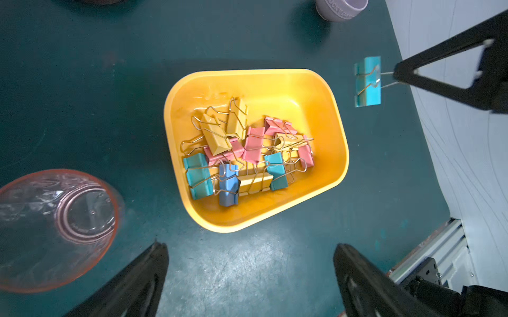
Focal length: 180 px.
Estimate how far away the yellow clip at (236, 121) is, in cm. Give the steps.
Real size ≈ 5.2 cm
Opposite edges: (235, 137), (239, 99)
Size in pixels = sqrt((239 - 235)^2 + (137 - 99)^2) = 38 px
Distance = focal length * real size / size in pixels = 180 * 5.2 / 38 = 24.6 cm
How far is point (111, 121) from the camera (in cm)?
20.7
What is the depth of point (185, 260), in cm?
21.7
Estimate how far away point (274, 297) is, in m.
0.257
